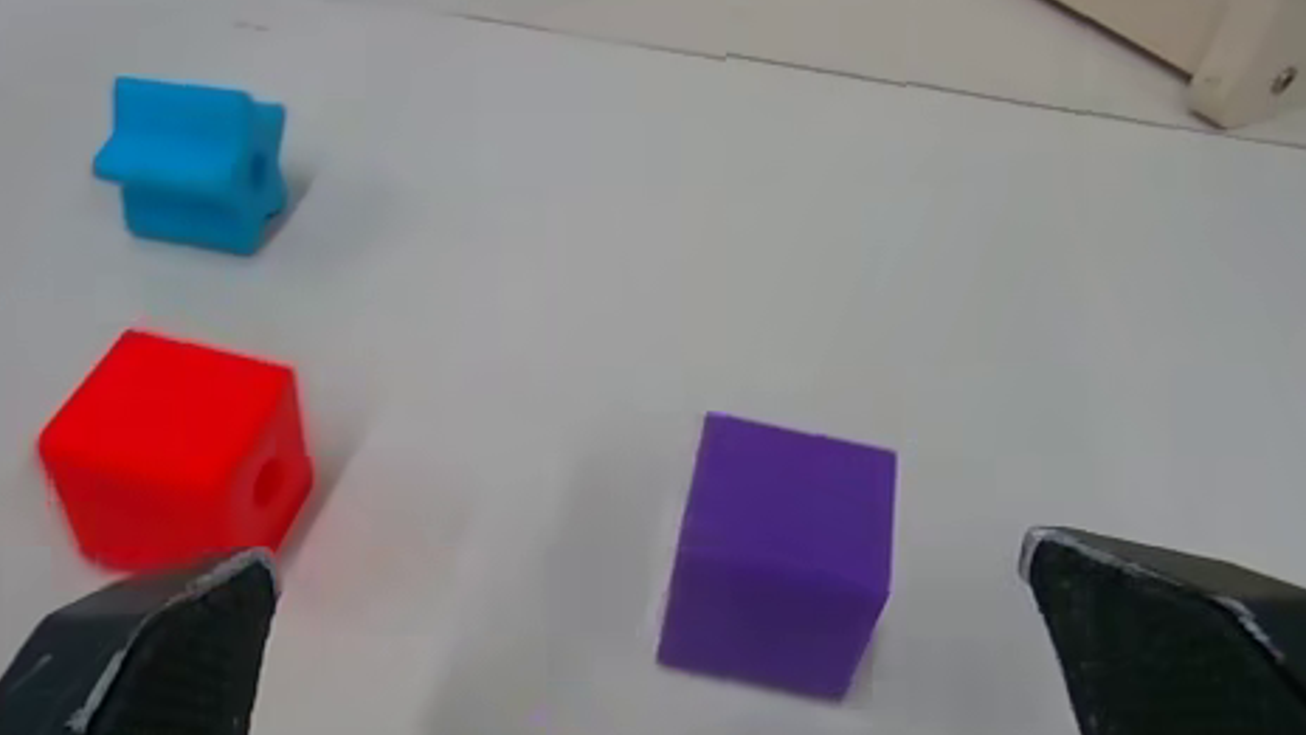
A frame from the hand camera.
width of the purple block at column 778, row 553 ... 27 millimeters
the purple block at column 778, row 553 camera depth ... 146 millimeters
